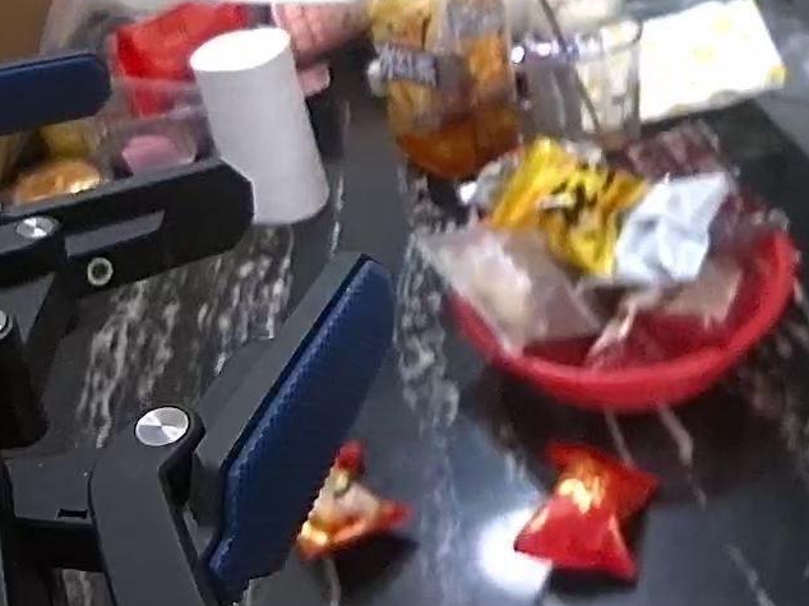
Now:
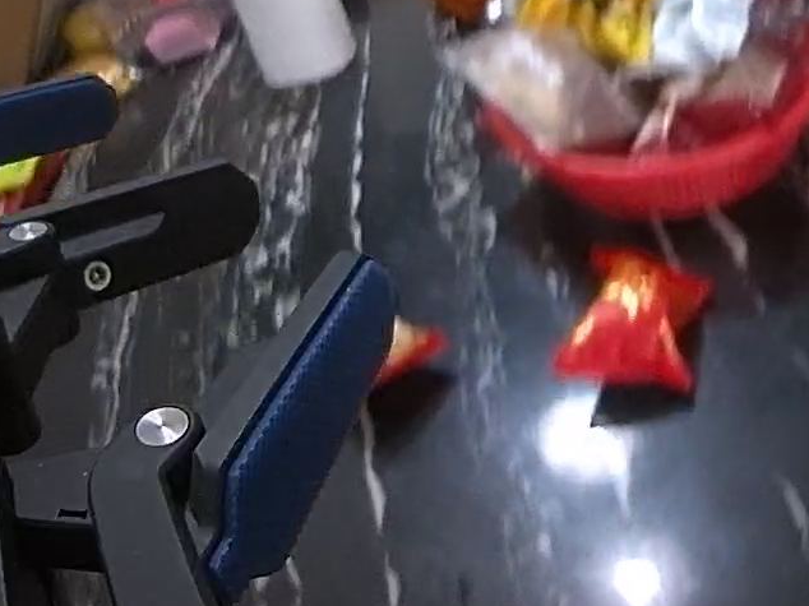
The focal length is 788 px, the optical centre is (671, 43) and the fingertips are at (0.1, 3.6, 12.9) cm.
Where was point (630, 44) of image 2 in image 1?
[596, 257]
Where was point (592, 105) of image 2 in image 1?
[556, 308]
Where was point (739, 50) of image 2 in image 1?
[698, 270]
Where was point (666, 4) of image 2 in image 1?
[632, 218]
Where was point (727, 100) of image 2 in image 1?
[683, 314]
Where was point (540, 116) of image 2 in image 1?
[506, 315]
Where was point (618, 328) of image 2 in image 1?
[570, 520]
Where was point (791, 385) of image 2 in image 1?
[726, 576]
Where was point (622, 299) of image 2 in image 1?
[574, 495]
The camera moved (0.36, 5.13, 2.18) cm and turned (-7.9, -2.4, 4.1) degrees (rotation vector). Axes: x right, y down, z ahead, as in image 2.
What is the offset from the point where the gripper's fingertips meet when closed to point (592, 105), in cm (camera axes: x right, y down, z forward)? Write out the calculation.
Match in image 1: (556, 308)
Lens distortion: too large to triangulate
Depth ≈ 35.0 cm
Right of the camera = (x - centre x) · depth / focal length = (592 - 671) · 35.0 / 788 = -3.5 cm
Down from the camera = (y - centre y) · depth / focal length = (105 - 43) · 35.0 / 788 = 2.8 cm
From the fingertips = (right, down, depth) - fingertips = (-3.5, 2.8, 35.0) - (0.1, 3.6, 12.9) = (-3.6, -0.8, 22.1) cm
Would the fingertips close on that exact spot? no
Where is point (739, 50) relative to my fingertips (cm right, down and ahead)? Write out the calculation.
Match in image 1: (698, 270)
Lens distortion: small
Corrected for the turn = (698, 270) rotated by (7.9, 2.4, -4.1) degrees = (742, 153)
Shift in y = 153 - 50 = 103 px
Pixels from centre = 153 - 43 = 110 px
Depth = (focal length · move down - pixels from centre · move ahead) / shift = (788 · 5.13 - 110 · 2.18) / 103 = (4042.44 - 239.8) / 103 = 3802.64 / 103 = 36.9 cm
Right of the camera = (x - centre x) · depth / focal length = (739 - 671) · 36.9 / 788 = 3.2 cm
Down from the camera = (y - centre y) · depth / focal length = (50 - 43) · 36.9 / 788 = 0.3 cm
From the fingertips = (right, down, depth) - fingertips = (3.2, 0.3, 36.9) - (0.1, 3.6, 12.9) = (3.1, -3.3, 24.0) cm
Would the fingertips close on that exact spot? no
